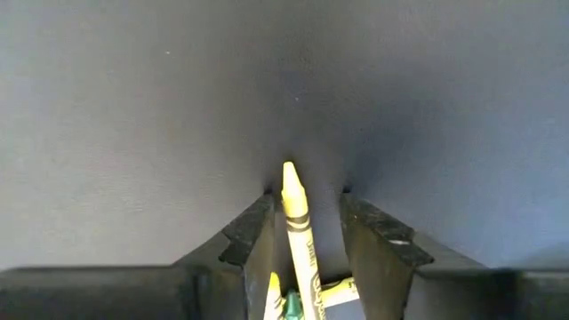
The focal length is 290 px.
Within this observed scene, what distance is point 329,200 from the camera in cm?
10.9

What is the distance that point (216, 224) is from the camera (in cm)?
11.7

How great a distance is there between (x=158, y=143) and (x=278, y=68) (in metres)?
0.050

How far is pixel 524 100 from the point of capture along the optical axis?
88mm

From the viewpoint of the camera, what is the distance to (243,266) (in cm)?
6.1

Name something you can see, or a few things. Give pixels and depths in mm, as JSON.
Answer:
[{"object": "yellow crayon", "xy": [295, 213], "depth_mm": 102}]

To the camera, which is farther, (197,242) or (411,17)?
(197,242)

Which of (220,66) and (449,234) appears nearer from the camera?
(220,66)

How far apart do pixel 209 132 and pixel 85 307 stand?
7.0cm

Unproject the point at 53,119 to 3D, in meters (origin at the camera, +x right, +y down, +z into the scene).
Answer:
(-0.082, -0.014, 0.101)

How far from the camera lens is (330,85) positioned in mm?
90

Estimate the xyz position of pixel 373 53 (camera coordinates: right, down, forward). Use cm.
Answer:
(2.7, -3.1, 8.5)

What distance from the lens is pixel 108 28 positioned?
0.087m

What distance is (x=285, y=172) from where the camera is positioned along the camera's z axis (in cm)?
10.2

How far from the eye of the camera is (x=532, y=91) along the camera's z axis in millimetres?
87

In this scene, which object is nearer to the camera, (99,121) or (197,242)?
(99,121)

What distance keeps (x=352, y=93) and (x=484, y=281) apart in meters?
0.064

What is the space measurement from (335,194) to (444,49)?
0.058 meters
